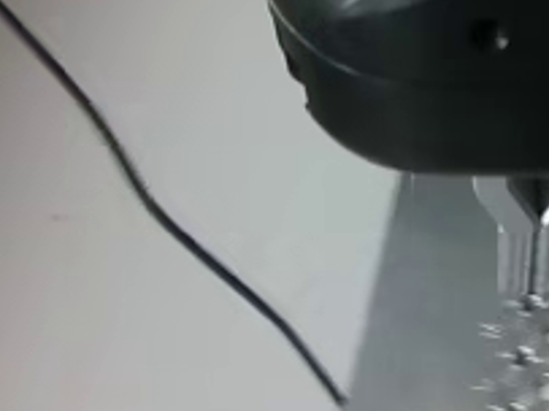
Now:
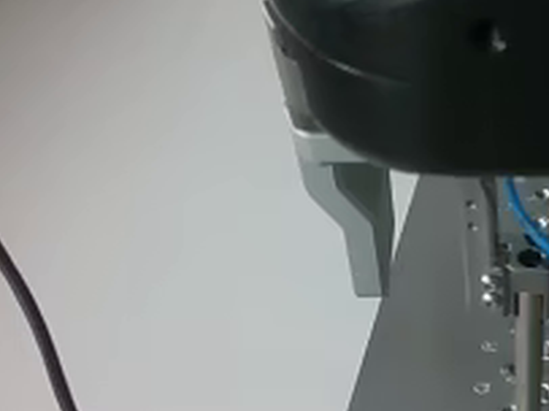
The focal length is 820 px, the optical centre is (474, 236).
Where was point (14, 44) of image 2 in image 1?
out of view
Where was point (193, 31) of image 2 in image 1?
out of view
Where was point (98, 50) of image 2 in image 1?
out of view
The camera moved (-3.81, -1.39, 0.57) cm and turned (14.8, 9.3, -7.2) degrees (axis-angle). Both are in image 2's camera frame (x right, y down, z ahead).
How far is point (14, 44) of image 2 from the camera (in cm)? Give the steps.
In image 1: out of view, so can't triangulate
Depth by eye ~ 177.3 cm
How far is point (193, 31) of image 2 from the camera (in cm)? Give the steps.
In image 1: out of view, so can't triangulate
Depth by eye ~ 177.0 cm
